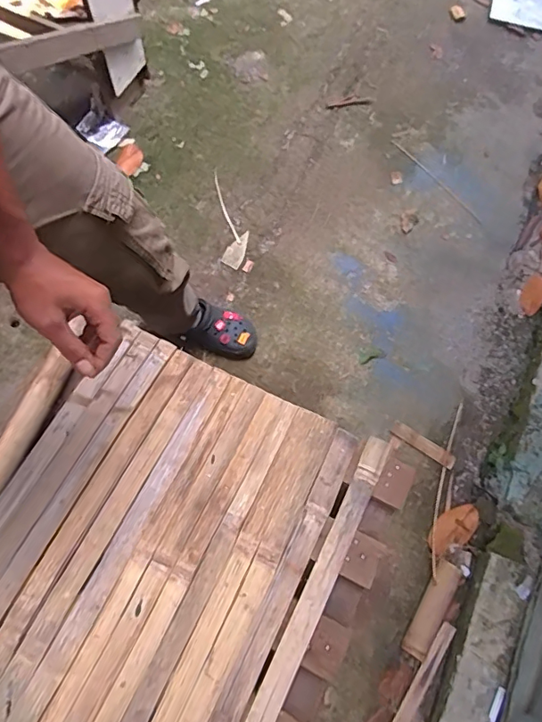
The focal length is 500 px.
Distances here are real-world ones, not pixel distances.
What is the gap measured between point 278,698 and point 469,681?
1.706ft

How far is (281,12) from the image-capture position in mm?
1578

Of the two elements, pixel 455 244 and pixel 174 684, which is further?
pixel 455 244

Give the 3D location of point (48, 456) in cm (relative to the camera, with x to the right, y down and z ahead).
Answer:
(-28.8, 12.4, 66.1)

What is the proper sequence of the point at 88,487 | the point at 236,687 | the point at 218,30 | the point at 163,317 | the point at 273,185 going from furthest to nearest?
the point at 218,30, the point at 273,185, the point at 163,317, the point at 88,487, the point at 236,687

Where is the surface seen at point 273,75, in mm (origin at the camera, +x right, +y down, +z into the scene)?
(7, -871, 1489)

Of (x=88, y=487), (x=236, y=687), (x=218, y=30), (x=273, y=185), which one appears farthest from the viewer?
(x=218, y=30)

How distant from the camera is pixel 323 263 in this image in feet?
4.226

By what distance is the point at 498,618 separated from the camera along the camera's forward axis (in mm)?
938

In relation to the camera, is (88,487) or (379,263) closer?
(88,487)

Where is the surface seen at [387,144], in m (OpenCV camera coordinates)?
(0.341, -0.634, 1.428)

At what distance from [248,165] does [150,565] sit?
1.118m

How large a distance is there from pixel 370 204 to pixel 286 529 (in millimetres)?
982

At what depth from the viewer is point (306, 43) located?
153.2 centimetres

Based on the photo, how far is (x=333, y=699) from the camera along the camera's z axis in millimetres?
956

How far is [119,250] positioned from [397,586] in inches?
32.86

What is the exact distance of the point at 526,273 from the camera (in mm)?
1275

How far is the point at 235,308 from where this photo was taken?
1225mm

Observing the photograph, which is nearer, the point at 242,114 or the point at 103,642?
the point at 103,642

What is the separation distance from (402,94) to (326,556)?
4.600 feet

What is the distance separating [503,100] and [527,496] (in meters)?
1.214

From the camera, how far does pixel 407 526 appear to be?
1.053 m

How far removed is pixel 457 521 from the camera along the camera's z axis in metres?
1.054
